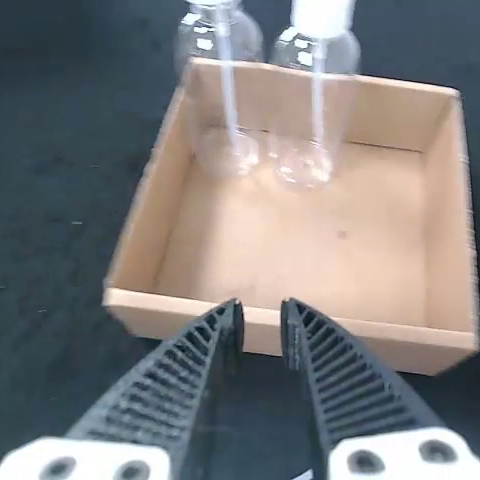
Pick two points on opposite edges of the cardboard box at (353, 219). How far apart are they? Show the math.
Actual size ≈ 16.2 cm
Endpoints: (136, 193), (472, 234)
Apparent size = √((472 − 136)² + (234 − 193)²) = 338 px
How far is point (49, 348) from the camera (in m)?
0.23
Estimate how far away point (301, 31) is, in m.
0.20
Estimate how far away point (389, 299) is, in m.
0.25
